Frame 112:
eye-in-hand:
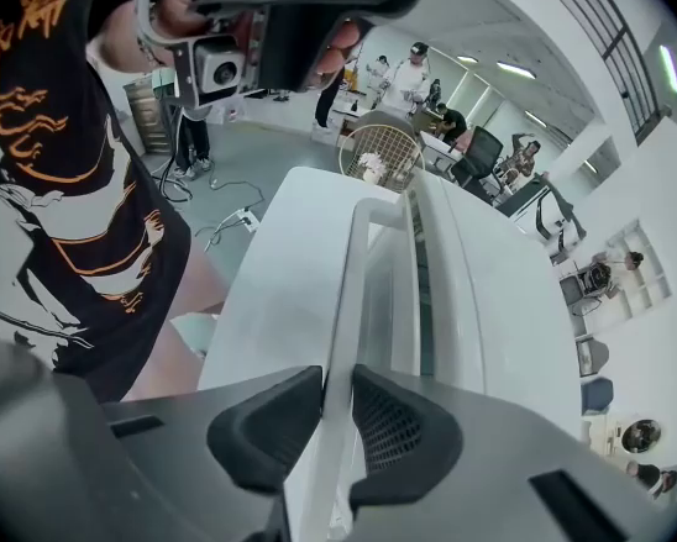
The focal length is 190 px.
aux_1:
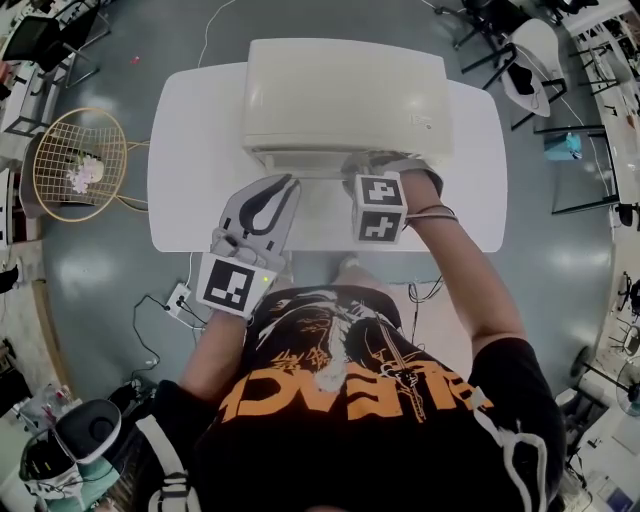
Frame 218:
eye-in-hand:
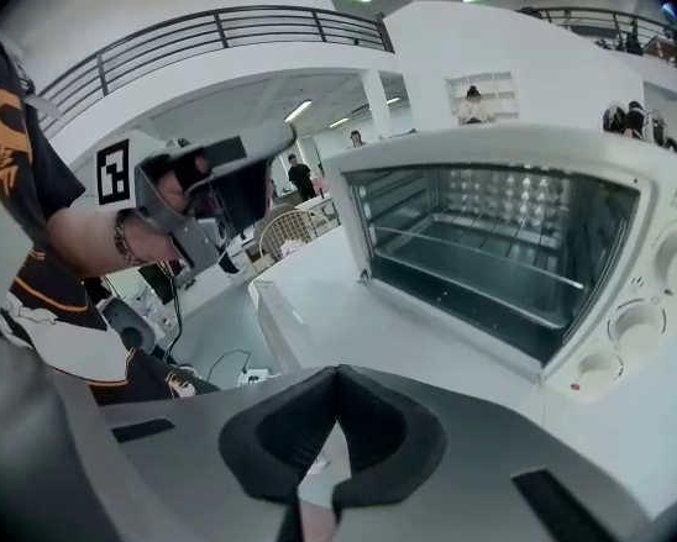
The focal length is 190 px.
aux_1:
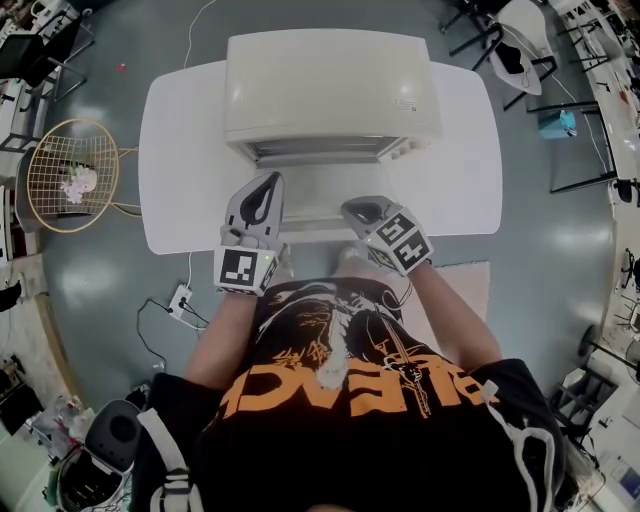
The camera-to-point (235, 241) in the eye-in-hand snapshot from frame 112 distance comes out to 1155 mm.
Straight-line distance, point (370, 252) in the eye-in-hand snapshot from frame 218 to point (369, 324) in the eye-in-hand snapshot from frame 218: 135 mm.
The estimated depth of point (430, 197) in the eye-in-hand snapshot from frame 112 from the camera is 152 mm.
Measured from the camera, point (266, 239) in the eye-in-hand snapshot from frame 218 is 1369 mm away.
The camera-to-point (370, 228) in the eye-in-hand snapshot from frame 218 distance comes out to 328 mm.
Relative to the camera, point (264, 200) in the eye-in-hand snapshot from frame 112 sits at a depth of 1396 mm.
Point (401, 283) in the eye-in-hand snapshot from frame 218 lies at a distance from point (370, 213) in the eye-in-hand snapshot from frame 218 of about 138 mm.
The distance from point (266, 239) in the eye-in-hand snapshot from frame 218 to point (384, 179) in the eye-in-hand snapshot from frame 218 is 1239 mm.
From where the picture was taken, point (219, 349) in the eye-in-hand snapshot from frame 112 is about 278 mm away.
